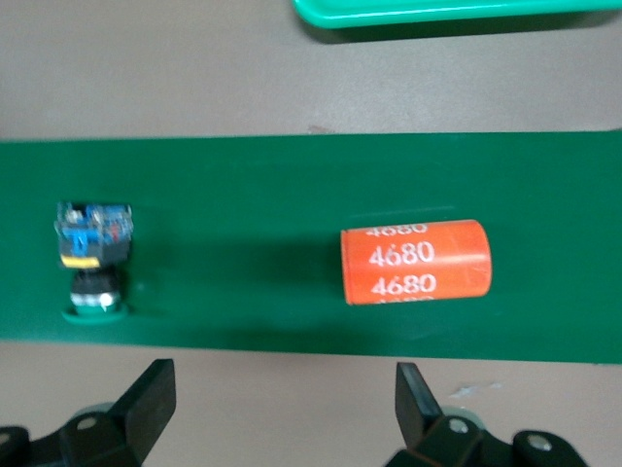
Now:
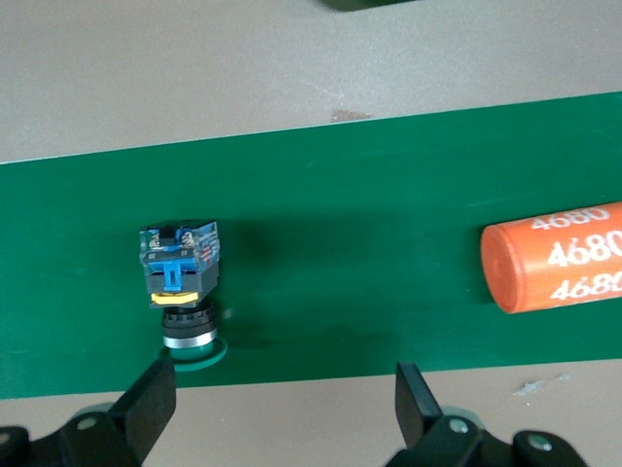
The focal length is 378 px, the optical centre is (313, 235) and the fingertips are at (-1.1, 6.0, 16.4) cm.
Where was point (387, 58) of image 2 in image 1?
[358, 86]
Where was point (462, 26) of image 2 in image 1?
[423, 66]
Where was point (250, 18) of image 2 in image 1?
[247, 42]
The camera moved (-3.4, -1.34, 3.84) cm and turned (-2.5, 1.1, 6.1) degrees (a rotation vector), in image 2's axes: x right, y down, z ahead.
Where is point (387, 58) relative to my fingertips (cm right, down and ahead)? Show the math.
Match in image 1: (358, 86)
Lens distortion: small
Corrected for the turn = (358, 86) rotated by (2.5, -1.1, -6.1) degrees = (334, 63)
Disparity in x = 334 - 387 = -53 px
Pixels from centre = 334 - 313 = 21 px
Depth = (focal length × move right - pixels from centre × move ahead) / disparity = (378 × (-3.4) - 21 × 3.84) / (-53) = (-1285.2 - 80.64) / (-53) = -1365.84 / (-53) = 25.8 cm
Right of the camera = (x - centre x) × depth / focal length = (387 - 313) × 25.8 / 378 = 5.1 cm
Down from the camera = (y - centre y) × depth / focal length = (58 - 235) × 25.8 / 378 = -12.1 cm
Offset = (right, down, depth) - fingertips = (5.1, -12.1, 25.8) - (-1.1, 6.0, 16.4) = (6.2, -18.1, 9.4) cm
Would the fingertips close on that exact spot? no
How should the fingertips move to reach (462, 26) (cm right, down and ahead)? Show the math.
Match in image 1: (423, 66)
Lens distortion: small
Corrected for the turn = (423, 66) rotated by (2.5, -1.1, -6.1) degrees = (398, 36)
Disparity in x = 398 - 462 = -64 px
Pixels from centre = 398 - 313 = 85 px
Depth = (focal length × move right - pixels from centre × move ahead) / disparity = (378 × (-3.4) - 85 × 3.84) / (-64) = (-1285.2 - 326.4) / (-64) = -1611.6 / (-64) = 25.2 cm
Right of the camera ≈ 10.1 cm
Down from the camera ≈ -14.0 cm
Offset = (right, down, depth) - fingertips = (10.1, -14.0, 25.2) - (-1.1, 6.0, 16.4) = (11.2, -20.0, 8.8) cm
Would the fingertips close on that exact spot? no
